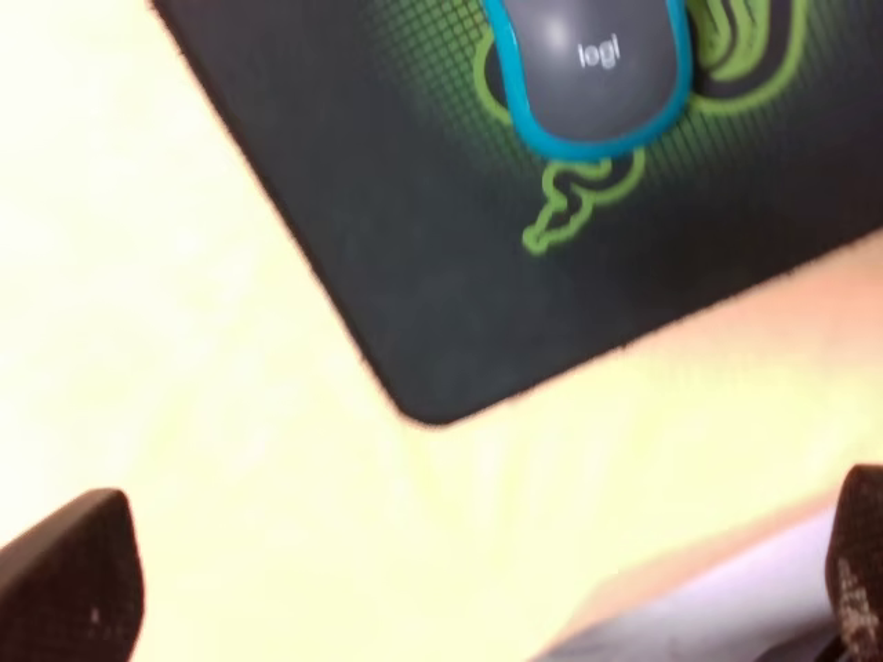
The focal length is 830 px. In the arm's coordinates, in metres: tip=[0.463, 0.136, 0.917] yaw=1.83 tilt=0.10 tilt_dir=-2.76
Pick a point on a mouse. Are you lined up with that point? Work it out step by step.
Mouse: pixel (596, 69)
Where the gripper would land: (462, 271)
Gap right in the image ≈ 0.037 m
Gap up in the image ≈ 0.066 m
Image right, in the arm's axes = (cos(yaw), sin(yaw)) = (cos(1.83), sin(1.83)) = (-0.256, 0.967)
Image up, in the arm's axes = (-sin(yaw), cos(yaw)) = (-0.967, -0.256)
Move = gap right × image right + gap up × image up = 0.037 × (-0.256, 0.967) + 0.066 × (-0.967, -0.256) = (-0.073, 0.019) m
Goal = tip + move = (0.463, 0.136) + (-0.073, 0.019) = (0.390, 0.155) m
Distance to move = √((-0.073)² + 0.019²) = 0.075 m
Lined up (within 0.02 m)? 0.075 ≥ 0.02, so no
